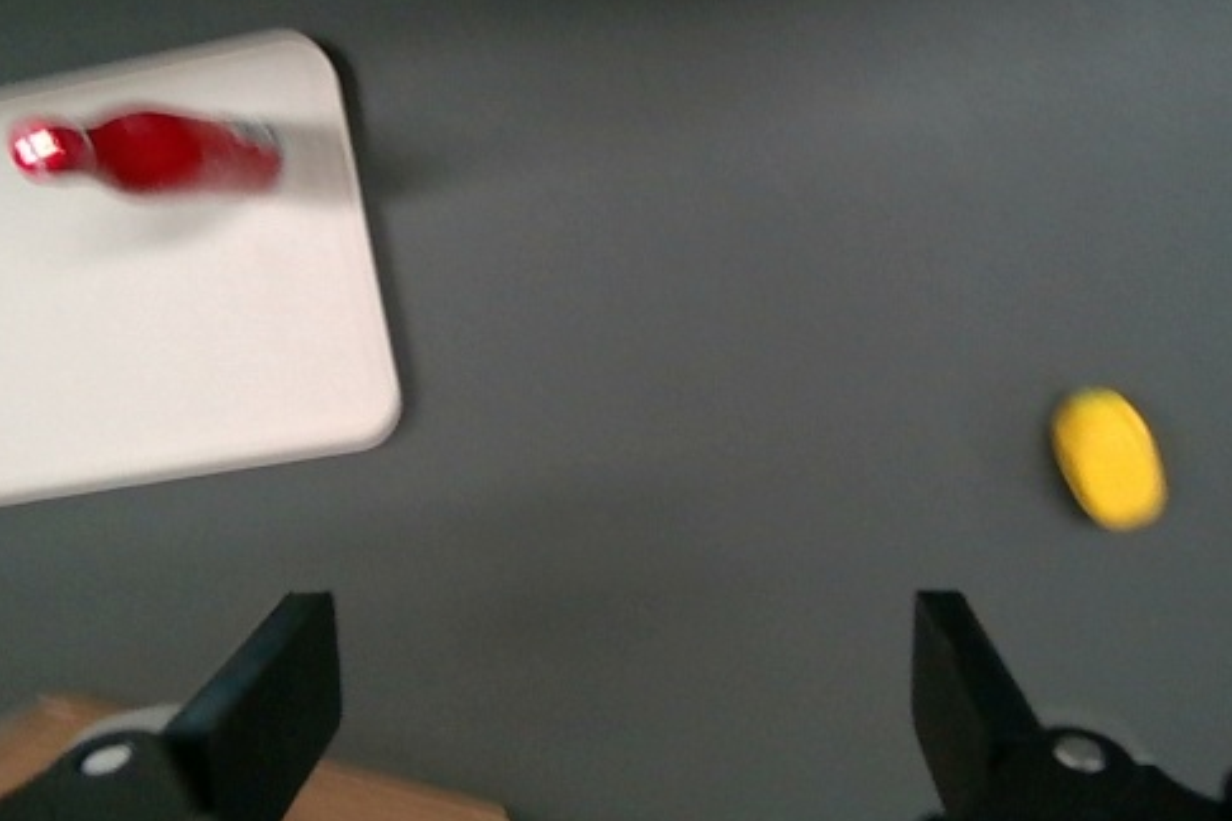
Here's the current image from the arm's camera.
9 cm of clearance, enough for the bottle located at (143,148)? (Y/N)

Y

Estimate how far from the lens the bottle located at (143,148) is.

0.497 m

